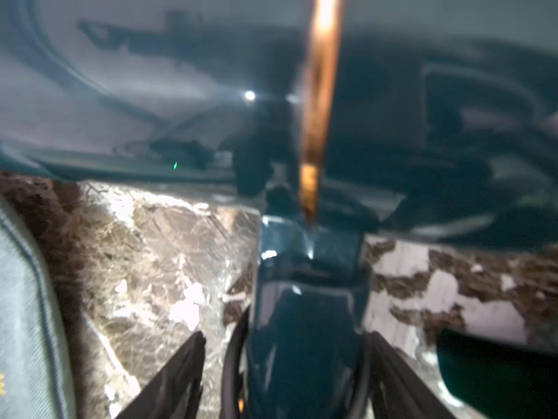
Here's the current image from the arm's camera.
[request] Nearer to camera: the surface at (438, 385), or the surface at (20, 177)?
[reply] The surface at (438, 385).
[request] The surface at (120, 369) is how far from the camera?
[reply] About 12.4cm.
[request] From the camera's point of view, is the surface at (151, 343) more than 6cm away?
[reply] Yes.
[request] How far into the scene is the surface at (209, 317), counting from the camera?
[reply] About 11.0cm.
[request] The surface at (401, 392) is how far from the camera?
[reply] About 6.5cm.
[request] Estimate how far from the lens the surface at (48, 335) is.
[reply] About 11.4cm.
